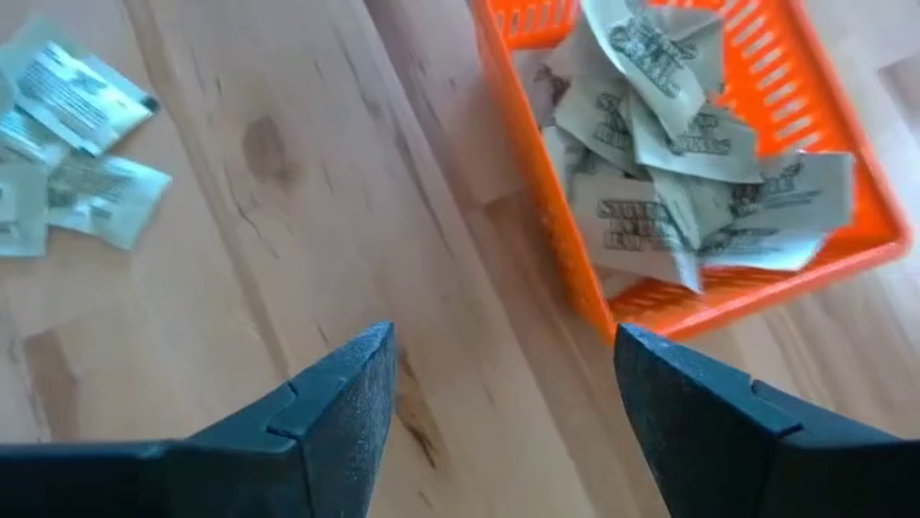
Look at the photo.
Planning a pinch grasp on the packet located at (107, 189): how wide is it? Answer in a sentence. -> A gripper closing on the packet located at (107, 189) needs an opening of about 4.1 centimeters.
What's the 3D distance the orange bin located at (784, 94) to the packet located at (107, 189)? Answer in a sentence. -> The estimated distance from the packet located at (107, 189) to the orange bin located at (784, 94) is 26.9 centimeters.
